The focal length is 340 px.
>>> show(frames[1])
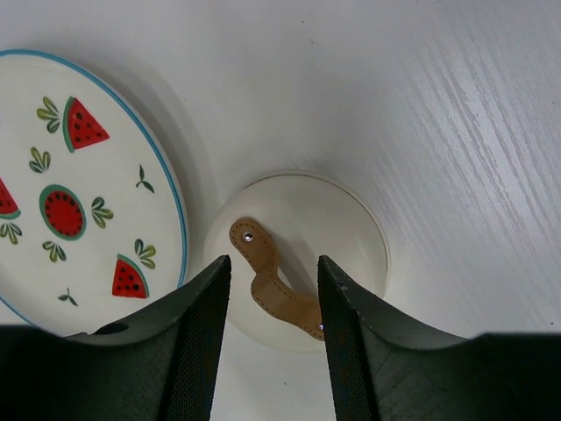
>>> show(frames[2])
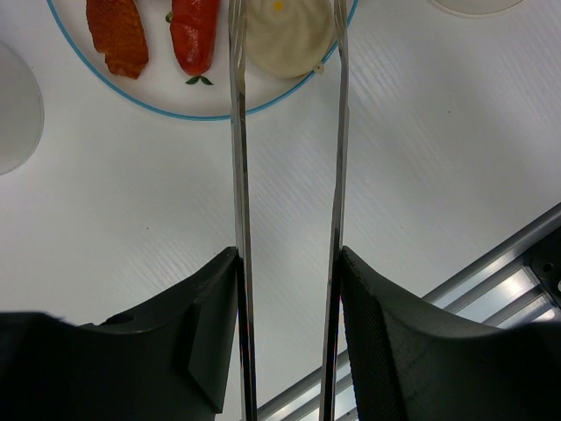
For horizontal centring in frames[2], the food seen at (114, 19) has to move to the right.
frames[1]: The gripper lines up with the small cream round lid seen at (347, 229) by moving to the right.
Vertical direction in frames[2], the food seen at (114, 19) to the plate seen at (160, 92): down.
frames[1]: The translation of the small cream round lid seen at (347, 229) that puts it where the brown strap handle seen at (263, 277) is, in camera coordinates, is 41 mm to the left, 23 mm down and 0 mm forward.
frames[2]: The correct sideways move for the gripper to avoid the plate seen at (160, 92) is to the right.
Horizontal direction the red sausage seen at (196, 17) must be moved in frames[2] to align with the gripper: right.
